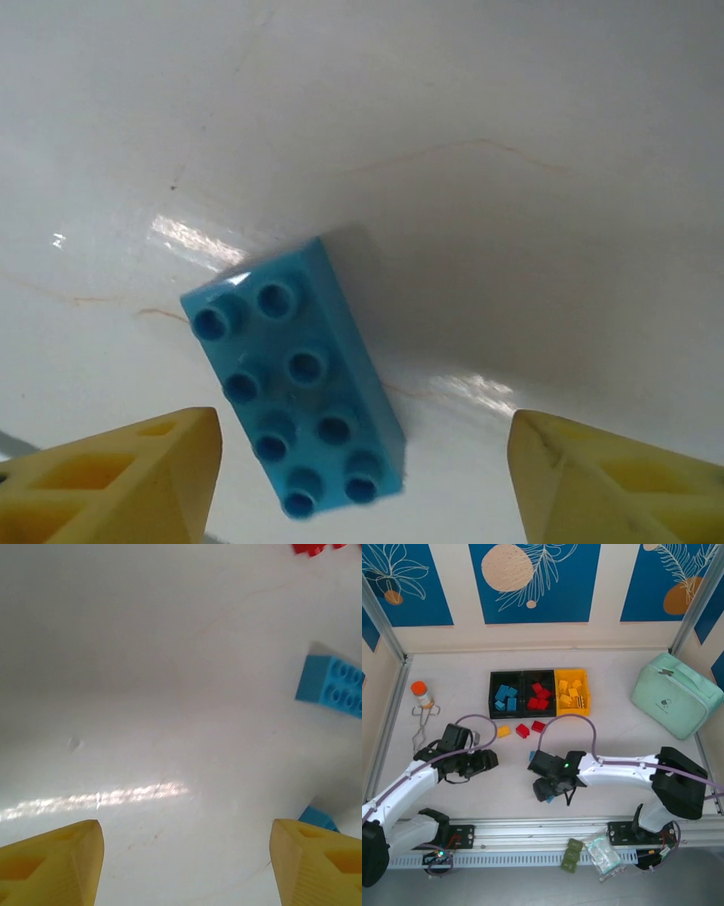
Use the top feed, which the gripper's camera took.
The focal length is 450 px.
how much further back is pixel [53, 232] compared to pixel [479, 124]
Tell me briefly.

22 mm.

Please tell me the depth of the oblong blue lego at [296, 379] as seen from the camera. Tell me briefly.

Looks like 96 mm.

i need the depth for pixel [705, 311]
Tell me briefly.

It's 104 mm away.

